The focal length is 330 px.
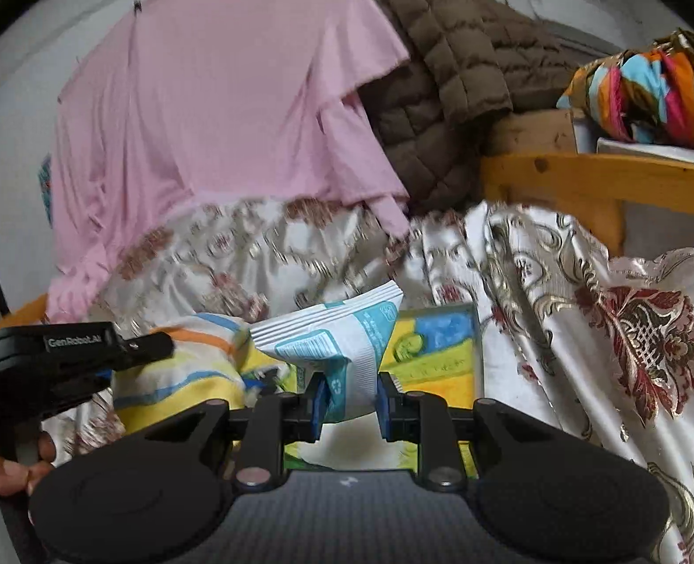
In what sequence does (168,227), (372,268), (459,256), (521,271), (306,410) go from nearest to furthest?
(306,410), (521,271), (459,256), (372,268), (168,227)

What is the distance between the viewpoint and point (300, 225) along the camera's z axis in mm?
567

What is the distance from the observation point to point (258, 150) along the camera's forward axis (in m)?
0.87

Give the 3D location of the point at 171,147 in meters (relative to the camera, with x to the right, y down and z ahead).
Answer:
(-0.511, -0.400, 0.804)

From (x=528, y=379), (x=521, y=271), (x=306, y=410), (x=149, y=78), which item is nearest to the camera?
(x=306, y=410)

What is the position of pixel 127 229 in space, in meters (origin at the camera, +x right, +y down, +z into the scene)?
(-0.665, -0.169, 0.825)

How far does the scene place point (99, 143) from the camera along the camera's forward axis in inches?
30.57

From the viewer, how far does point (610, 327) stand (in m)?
0.18

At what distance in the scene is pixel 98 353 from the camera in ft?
0.37

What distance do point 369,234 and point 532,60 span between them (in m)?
0.54

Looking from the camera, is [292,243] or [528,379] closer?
[528,379]

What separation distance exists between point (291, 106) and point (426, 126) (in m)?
0.46

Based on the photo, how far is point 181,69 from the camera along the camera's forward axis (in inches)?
30.54

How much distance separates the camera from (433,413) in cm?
8.5

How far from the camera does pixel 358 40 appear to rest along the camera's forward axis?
0.58 metres

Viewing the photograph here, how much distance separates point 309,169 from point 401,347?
67.3cm

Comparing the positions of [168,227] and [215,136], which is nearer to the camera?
[168,227]

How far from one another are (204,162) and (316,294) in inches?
23.91

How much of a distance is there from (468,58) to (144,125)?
0.91 m

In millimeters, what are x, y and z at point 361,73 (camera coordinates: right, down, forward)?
(30, -444, 593)

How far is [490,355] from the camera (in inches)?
10.98

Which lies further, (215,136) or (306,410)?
(215,136)

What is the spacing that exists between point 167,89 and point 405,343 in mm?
1012
